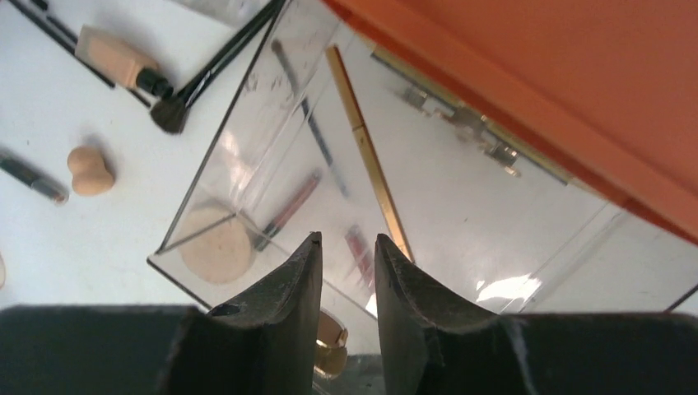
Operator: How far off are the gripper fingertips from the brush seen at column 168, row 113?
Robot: 29.5 cm
